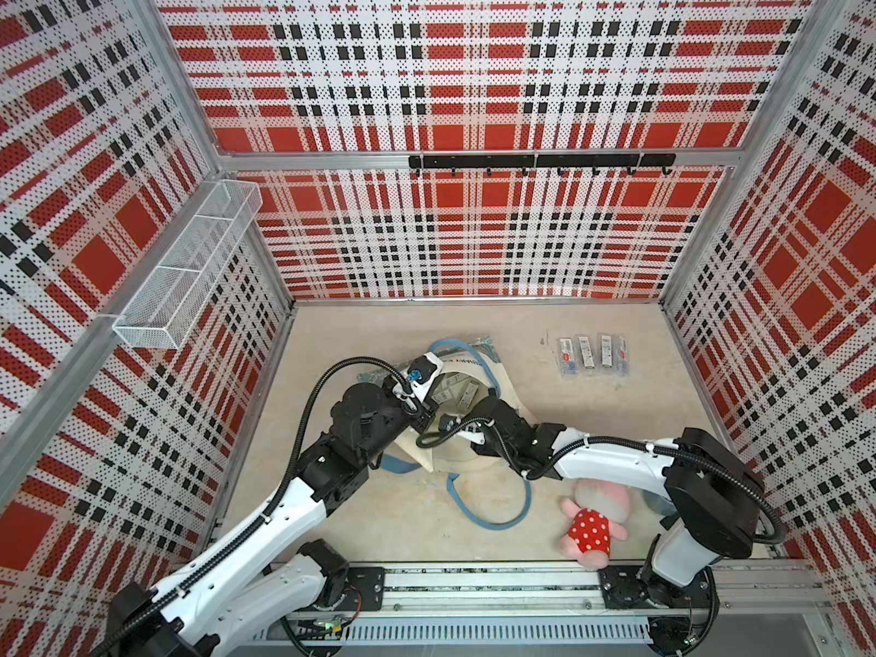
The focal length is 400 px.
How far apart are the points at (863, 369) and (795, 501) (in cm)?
31.2
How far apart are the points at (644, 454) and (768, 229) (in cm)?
68.6
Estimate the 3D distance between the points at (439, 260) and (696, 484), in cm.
89.9
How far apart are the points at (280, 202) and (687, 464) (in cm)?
103.1
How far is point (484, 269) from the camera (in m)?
1.221
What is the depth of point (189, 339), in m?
0.841
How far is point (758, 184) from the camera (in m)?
0.902
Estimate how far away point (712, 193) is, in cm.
100.0
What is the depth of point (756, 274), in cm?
91.0
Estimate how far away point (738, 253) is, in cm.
96.4
